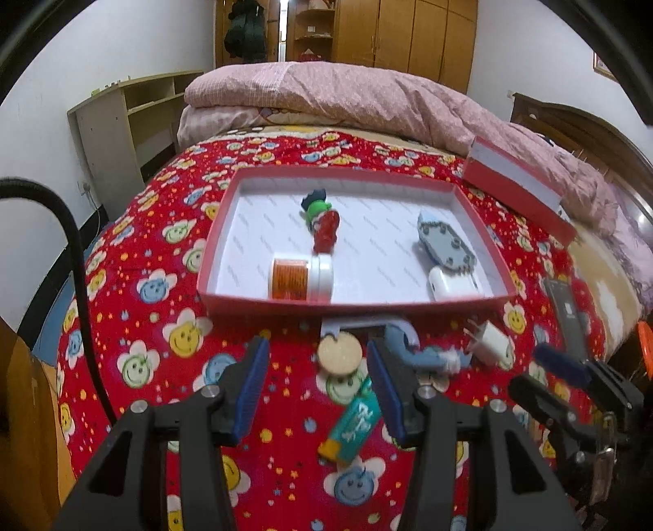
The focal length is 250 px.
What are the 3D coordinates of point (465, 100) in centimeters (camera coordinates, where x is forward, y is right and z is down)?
(56.9, 50.6, -60.4)

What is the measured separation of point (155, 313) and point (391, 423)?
0.633ft

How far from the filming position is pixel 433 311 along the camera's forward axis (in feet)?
0.605

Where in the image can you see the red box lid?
(518, 183)

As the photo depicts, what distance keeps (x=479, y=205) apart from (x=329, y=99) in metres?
0.507

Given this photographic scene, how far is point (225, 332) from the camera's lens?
17.9cm

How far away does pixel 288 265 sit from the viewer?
0.544ft

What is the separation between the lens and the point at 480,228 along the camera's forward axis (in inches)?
9.51

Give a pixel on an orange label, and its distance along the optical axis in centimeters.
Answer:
(300, 278), 16.4 centimeters

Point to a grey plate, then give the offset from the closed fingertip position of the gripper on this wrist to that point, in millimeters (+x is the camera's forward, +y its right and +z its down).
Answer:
(447, 245), offset (92, 130, -69)

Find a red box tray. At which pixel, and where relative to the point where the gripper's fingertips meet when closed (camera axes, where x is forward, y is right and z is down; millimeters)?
(285, 302), offset (30, -19, -20)

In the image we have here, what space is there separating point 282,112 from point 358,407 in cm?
72.9

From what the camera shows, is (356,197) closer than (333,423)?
No

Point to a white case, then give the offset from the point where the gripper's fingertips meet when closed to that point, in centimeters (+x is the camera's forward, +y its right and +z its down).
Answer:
(451, 283), offset (6.6, 11.8, -3.2)

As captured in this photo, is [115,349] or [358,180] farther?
[358,180]

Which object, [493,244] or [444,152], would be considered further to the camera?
[444,152]

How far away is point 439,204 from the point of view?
0.976 feet

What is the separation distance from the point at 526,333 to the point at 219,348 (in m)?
0.296

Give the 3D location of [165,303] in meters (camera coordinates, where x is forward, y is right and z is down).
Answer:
(0.186, -0.128, 0.020)

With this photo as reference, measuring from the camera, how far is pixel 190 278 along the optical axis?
0.198m

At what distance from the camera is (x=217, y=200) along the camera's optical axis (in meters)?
0.277

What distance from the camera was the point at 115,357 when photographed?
0.149 m

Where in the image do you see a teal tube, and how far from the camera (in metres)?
(353, 426), 0.137 metres
